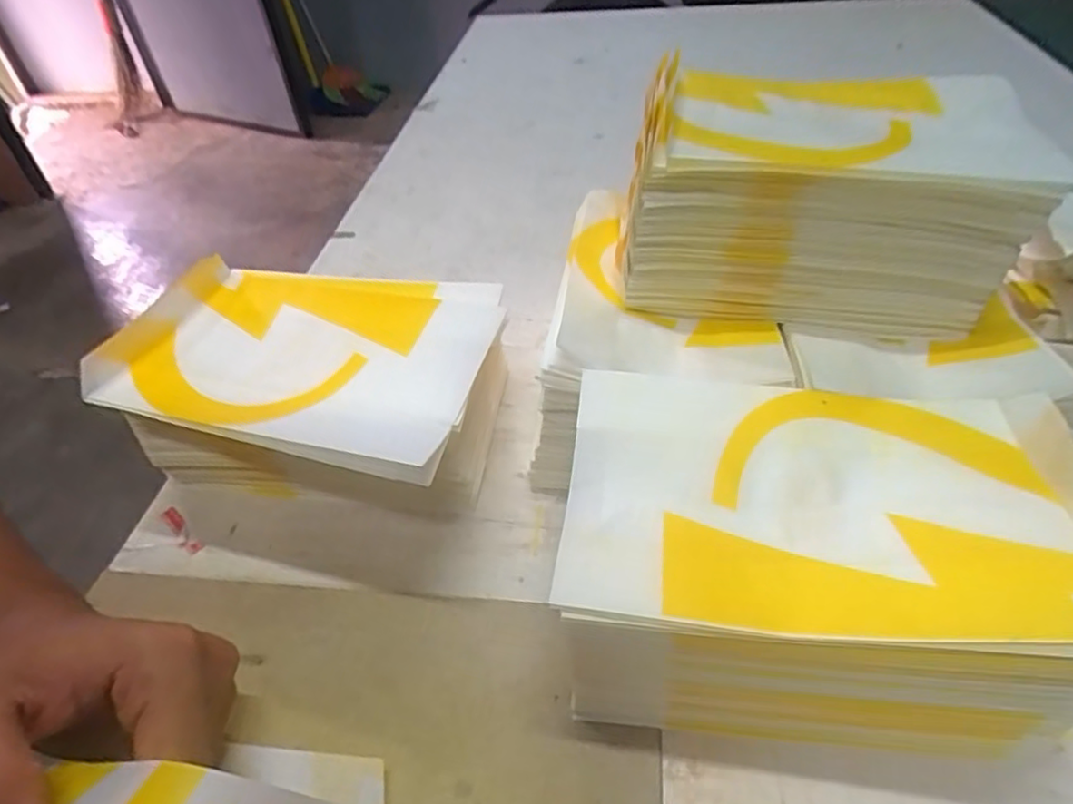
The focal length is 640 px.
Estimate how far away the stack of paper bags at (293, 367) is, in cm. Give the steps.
Opposite edges: (81, 359), (499, 404)
Actual span ≈ 23.0 cm
Apparent span = √((499 − 81)² + (404 − 359)²) = 420 px
Distance from the camera = focal length × actual span / apparent span = 640 × 23.0 / 420 = 35.0 cm
